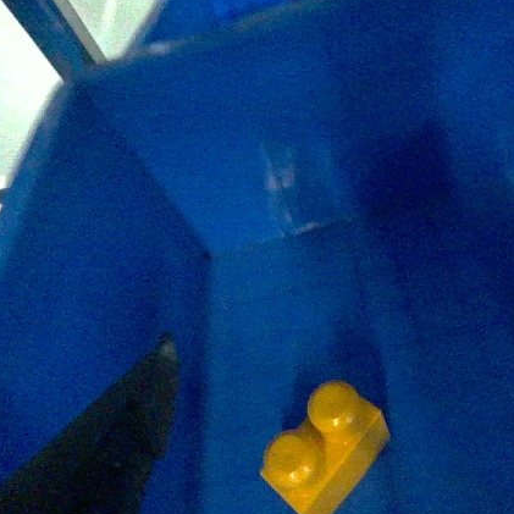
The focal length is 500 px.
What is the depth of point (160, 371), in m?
0.095
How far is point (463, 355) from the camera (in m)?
0.309
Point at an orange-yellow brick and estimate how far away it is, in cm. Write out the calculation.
Location: (325, 452)
Opposite edges: (284, 501), (368, 401)
Apparent size = √((368 - 284)² + (501 - 401)²) = 131 px
Physical size ≈ 6.4 cm
Distance = focal length · physical size / apparent size = 500 · 6.4 / 131 = 24.4 cm
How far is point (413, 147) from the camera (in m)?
0.357
